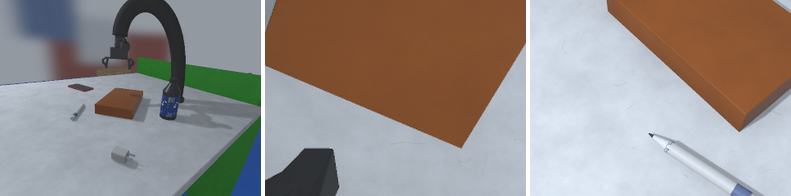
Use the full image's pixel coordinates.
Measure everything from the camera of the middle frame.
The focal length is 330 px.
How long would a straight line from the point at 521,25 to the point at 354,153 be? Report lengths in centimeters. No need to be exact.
19 cm
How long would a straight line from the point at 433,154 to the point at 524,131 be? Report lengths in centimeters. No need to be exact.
8 cm
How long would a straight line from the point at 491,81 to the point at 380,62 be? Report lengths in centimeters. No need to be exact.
8 cm
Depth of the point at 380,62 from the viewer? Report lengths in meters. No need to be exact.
0.22 m
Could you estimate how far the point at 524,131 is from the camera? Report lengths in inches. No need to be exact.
11 in
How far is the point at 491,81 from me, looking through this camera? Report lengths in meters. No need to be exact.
0.22 m
